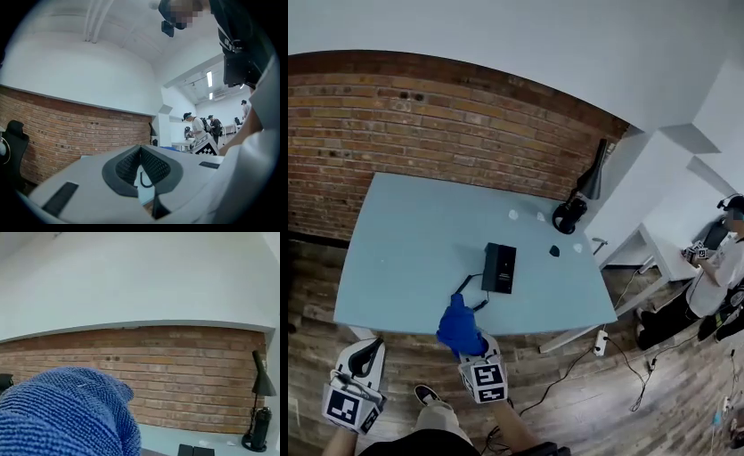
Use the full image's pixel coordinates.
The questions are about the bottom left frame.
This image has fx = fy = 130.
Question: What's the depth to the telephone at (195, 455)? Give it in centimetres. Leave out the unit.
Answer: 33.4

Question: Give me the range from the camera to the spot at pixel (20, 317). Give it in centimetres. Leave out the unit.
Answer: 109.7

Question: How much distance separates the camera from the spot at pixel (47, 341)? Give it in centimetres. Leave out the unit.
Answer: 111.3

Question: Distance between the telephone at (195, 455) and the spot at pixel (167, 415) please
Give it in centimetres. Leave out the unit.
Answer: 51.1

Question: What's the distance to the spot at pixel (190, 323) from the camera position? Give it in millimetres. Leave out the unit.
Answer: 888

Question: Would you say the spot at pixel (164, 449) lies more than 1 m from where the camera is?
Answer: no

